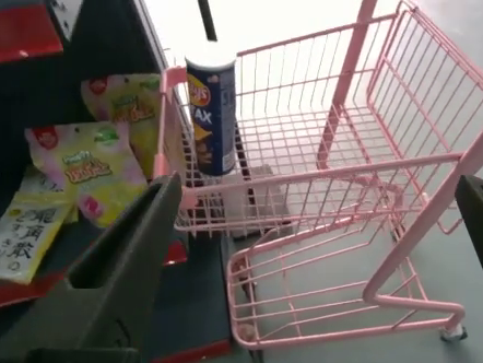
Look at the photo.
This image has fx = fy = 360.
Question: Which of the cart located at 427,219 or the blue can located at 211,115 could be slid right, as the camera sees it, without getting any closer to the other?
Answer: the cart

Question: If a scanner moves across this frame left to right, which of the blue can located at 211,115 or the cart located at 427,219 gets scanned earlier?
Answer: the blue can

